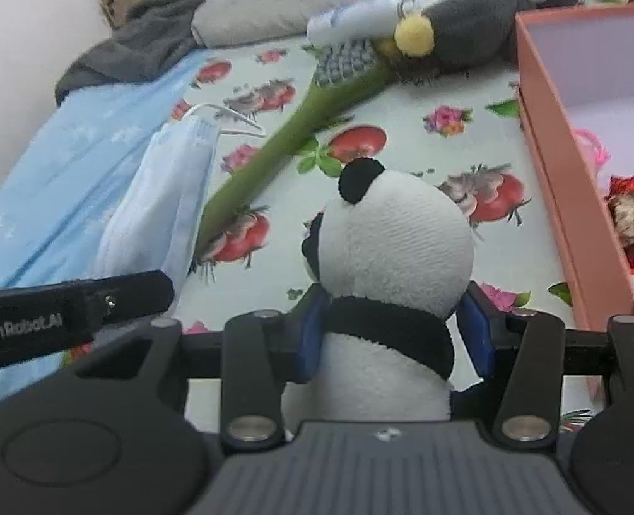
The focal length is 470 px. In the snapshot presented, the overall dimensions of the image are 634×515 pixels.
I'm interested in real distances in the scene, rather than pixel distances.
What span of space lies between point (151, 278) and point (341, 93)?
1.396 feet

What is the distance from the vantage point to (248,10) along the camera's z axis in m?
0.779

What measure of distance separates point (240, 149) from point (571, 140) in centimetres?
41.6

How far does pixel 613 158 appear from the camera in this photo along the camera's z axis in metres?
0.379

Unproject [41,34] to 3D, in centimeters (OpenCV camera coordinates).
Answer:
(-106.5, -75.3, 137.5)

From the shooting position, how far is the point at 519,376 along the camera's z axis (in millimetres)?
71

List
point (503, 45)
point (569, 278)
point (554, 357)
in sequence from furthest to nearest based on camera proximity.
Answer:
point (503, 45) → point (569, 278) → point (554, 357)

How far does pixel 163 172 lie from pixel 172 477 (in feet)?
0.601

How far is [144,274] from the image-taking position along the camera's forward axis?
193mm

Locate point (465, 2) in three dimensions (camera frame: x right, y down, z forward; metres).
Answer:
(0.167, -0.293, 0.463)

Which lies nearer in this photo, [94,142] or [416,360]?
[416,360]

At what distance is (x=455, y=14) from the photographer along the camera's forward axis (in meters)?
0.463

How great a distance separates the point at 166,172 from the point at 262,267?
9.15 inches

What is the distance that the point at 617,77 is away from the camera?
1.323ft

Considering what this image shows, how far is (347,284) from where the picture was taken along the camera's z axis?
0.415 feet

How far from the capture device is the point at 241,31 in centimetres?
77.6

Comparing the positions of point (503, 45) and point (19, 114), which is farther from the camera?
point (19, 114)

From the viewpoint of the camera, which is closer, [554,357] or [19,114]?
[554,357]

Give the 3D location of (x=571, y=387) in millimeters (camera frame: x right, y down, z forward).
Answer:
(165, 94, 273)

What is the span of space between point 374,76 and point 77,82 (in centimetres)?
76.6

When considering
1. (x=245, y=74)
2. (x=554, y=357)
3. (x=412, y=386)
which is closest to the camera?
(x=554, y=357)

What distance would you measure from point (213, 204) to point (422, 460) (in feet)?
1.486

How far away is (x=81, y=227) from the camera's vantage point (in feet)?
1.848
